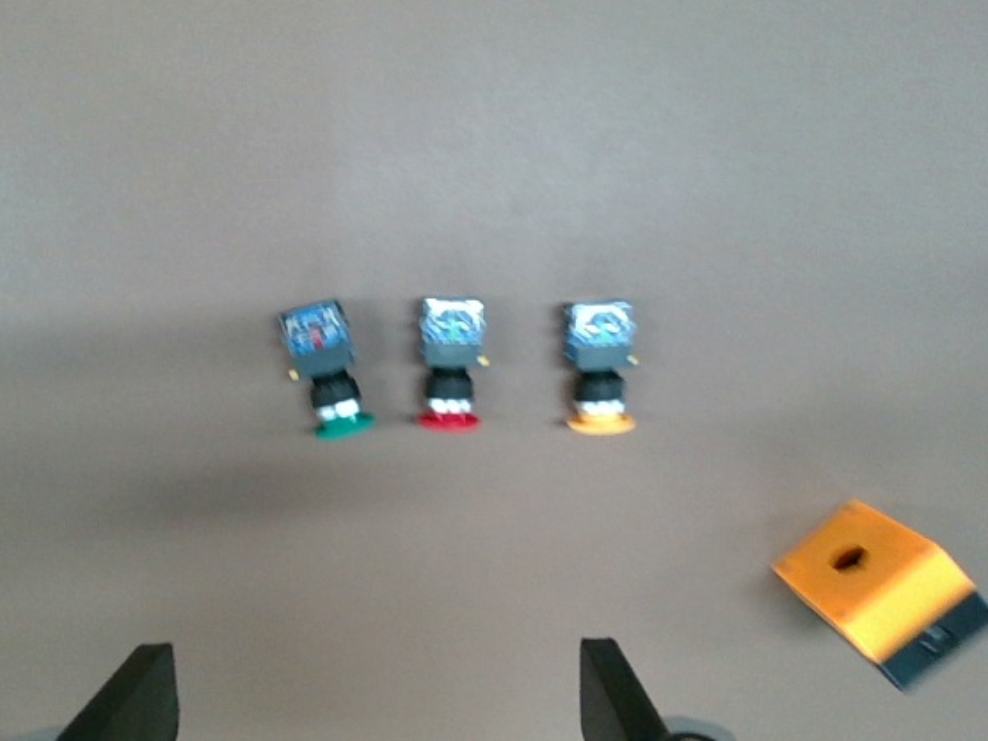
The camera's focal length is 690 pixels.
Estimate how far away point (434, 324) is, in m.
0.392
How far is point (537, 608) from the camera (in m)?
0.464
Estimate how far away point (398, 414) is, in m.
0.428
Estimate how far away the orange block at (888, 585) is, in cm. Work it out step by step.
Real span ≈ 7.4 cm
Edge pixels: (839, 635), (932, 542)
Span in pixels = √((932 − 839)² + (635 − 542)²) = 132 px
Depth = focal length × real span / span in pixels = 690 × 7.4 / 132 = 38.7 cm
